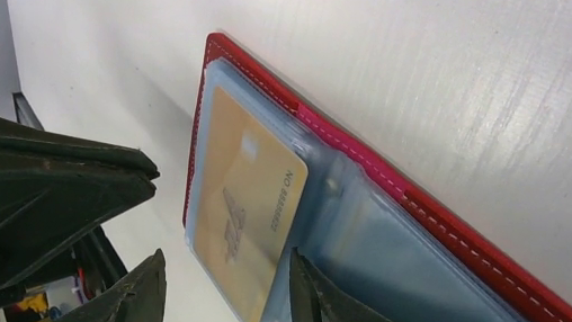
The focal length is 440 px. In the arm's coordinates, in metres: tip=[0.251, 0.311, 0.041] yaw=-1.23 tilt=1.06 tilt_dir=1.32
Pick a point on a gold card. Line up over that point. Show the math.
Gold card: pixel (253, 175)
Where the gripper would land: (262, 253)
Error right in the image ≈ -0.005 m
Error up in the image ≈ 0.028 m
Image right, in the arm's axes = (cos(yaw), sin(yaw)) = (cos(-1.23), sin(-1.23)) = (0.334, -0.942)
Image up, in the arm's axes = (-sin(yaw), cos(yaw)) = (0.942, 0.334)
Move = error right * image right + error up * image up = -0.005 * (0.334, -0.942) + 0.028 * (0.942, 0.334) = (0.025, 0.014) m
New position = tip + move = (0.251, 0.311) + (0.025, 0.014) = (0.276, 0.325) m
Distance to move = sqrt(0.025^2 + 0.014^2) = 0.029 m
Lined up to begin with (within 0.02 m)? 0.029 >= 0.02, so no
